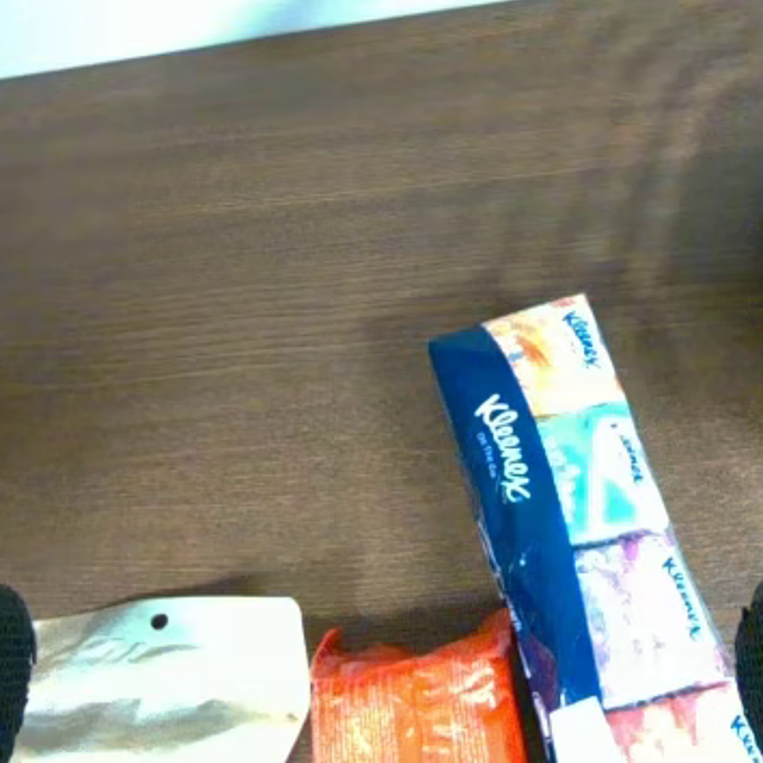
- the glossy tissue pack at column 626, row 664 camera depth: 0.241 metres
- claw alignment to the glossy tissue pack at column 626, row 664: Right: 0.077 metres and down: 0.123 metres
